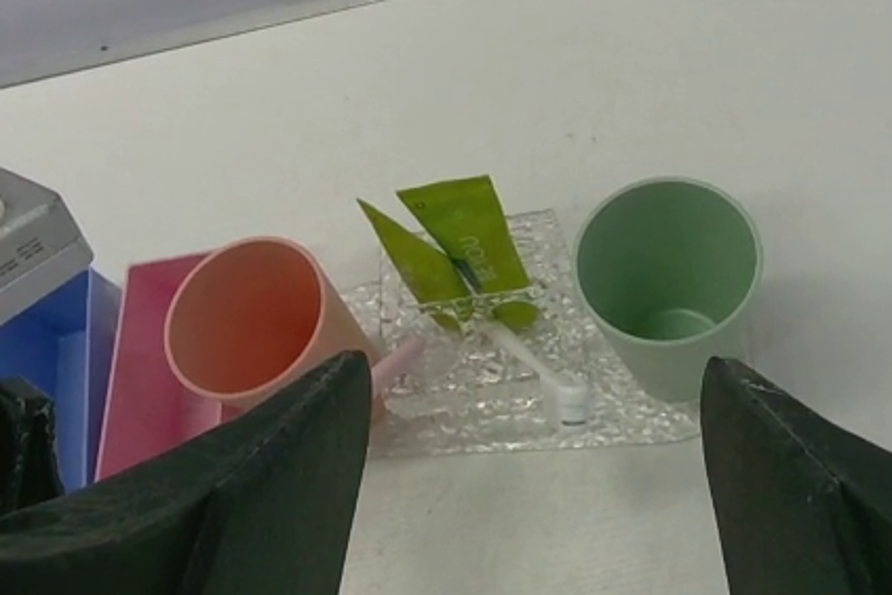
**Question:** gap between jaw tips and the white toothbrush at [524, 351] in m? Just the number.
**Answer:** 0.365

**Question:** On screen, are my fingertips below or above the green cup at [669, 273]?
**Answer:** below

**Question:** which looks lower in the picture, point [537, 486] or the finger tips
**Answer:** point [537, 486]

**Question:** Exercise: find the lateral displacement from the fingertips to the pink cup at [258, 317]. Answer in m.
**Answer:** left 0.161

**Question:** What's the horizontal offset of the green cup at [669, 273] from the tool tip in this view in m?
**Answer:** right 0.071

